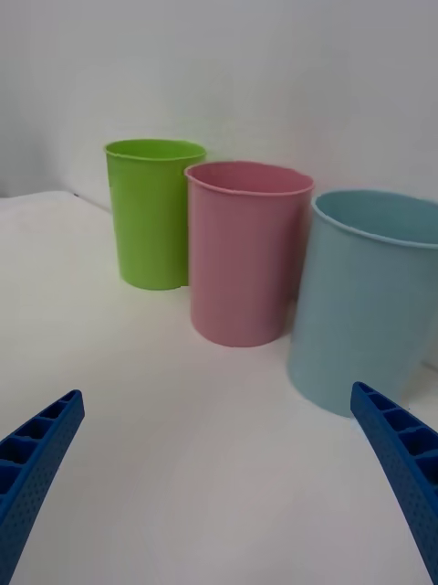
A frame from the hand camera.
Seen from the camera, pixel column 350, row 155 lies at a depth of 46.4 centimetres.
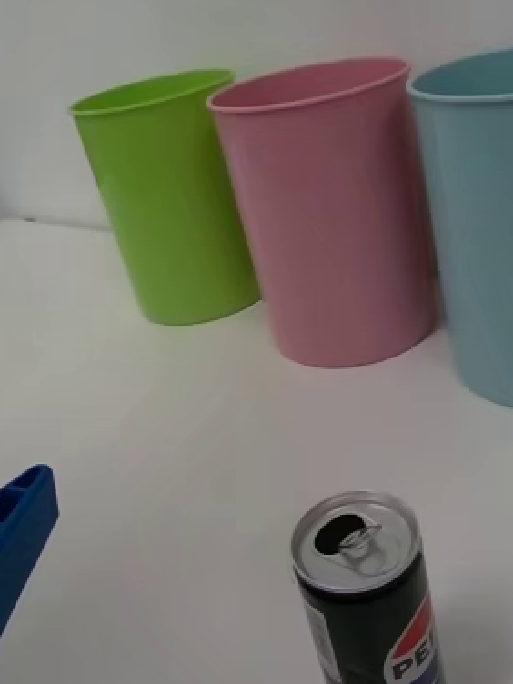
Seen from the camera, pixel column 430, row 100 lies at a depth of 41.7 centimetres.
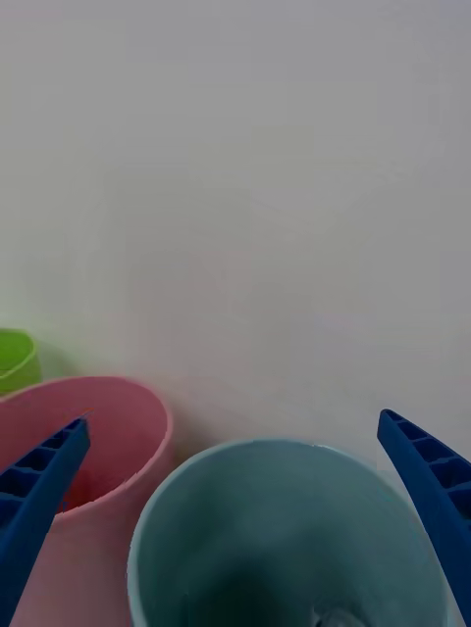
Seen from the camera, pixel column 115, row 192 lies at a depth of 33.7 centimetres.
